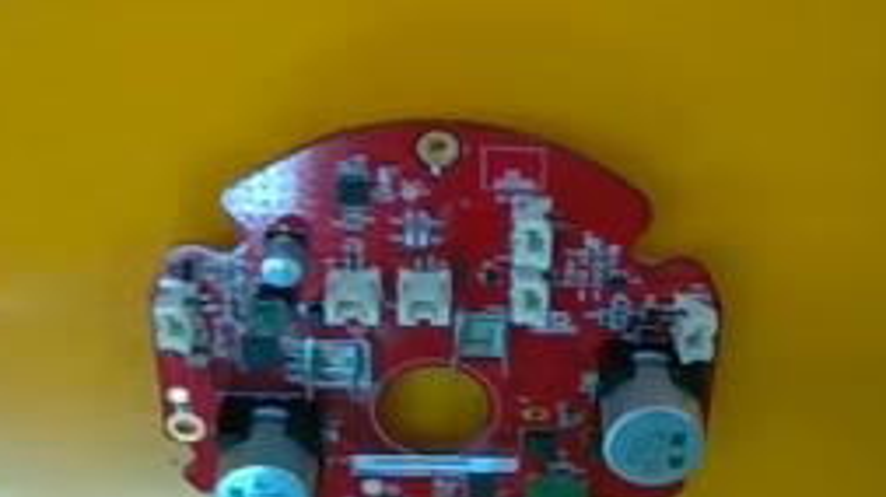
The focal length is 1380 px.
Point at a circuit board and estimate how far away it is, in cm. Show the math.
Position in the image: (541, 281)
Edge pixels: (155, 346), (716, 346)
Size in the image = 716 - 155 = 561 px
Actual size: about 8.8 cm
Distance = focal length * actual size / size in the image = 1380 * 8.8 / 561 = 21.6 cm
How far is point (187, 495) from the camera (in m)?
0.245
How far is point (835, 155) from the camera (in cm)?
22.3
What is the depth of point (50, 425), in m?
0.240
